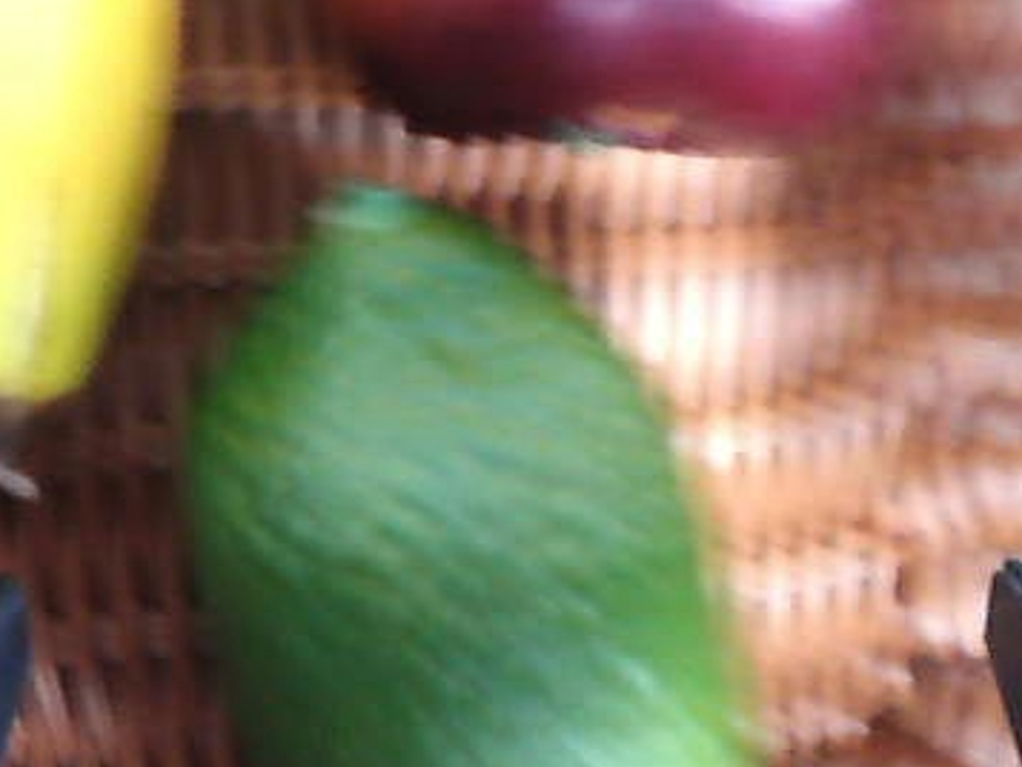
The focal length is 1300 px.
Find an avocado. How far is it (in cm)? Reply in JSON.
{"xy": [482, 665], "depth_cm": 11.3}
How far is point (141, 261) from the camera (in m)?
0.162
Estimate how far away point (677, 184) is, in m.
0.177
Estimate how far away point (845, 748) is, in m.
0.183
